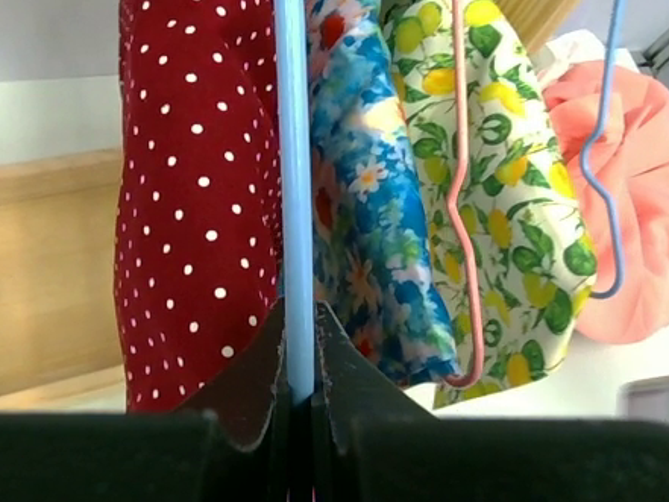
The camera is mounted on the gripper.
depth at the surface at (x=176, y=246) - 190 mm
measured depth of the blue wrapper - blue wrapper not visible
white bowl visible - false
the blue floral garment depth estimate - 306 mm
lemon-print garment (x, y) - (x=495, y=167)
